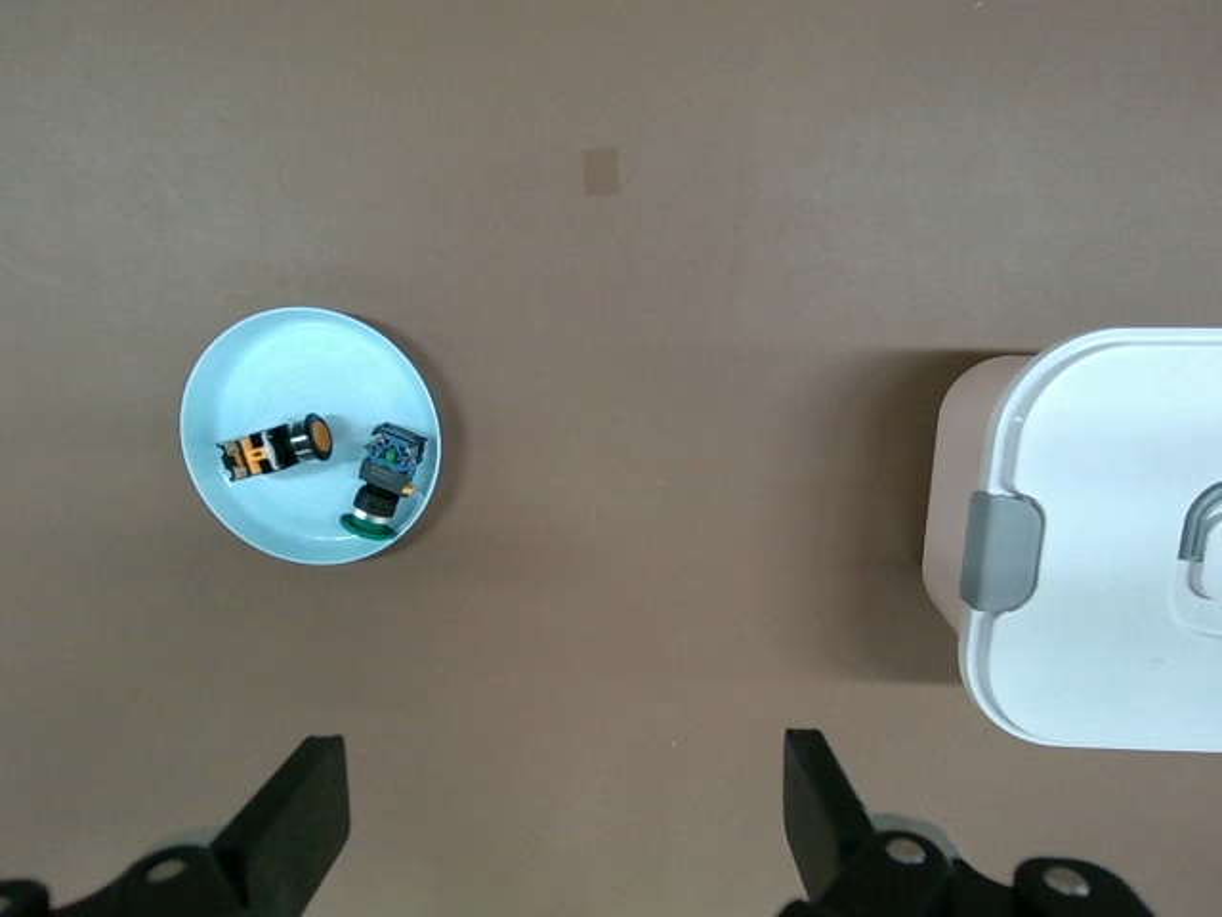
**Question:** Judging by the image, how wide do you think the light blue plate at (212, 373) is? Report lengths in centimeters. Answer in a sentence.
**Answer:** The breadth of the light blue plate at (212, 373) is about 18.7 centimeters.

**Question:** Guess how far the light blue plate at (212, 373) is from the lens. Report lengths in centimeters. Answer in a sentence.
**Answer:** Seen from the camera, the light blue plate at (212, 373) lies at a depth of 52.2 centimeters.

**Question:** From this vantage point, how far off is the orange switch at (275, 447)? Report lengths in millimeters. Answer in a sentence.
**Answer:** The orange switch at (275, 447) has a depth from the camera of 503 millimeters.

